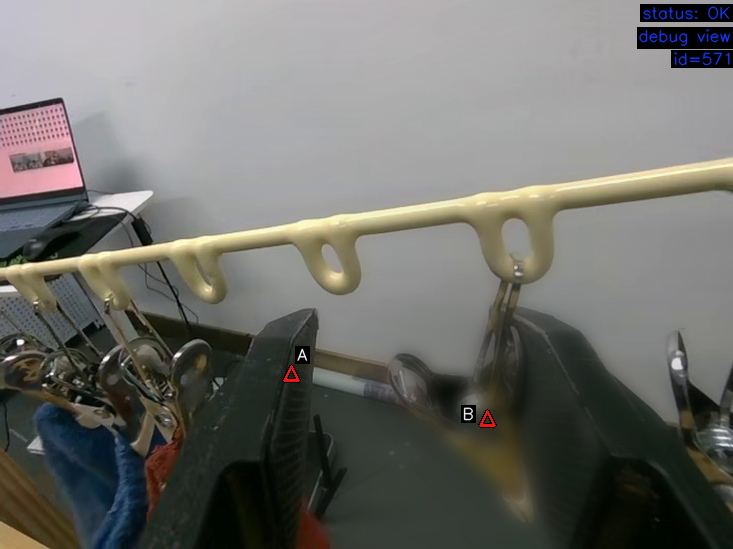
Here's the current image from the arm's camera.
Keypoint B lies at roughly 10.4 centimetres from the camera.
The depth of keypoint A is 7.4 centimetres.
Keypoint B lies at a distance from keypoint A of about 5.3 centimetres.
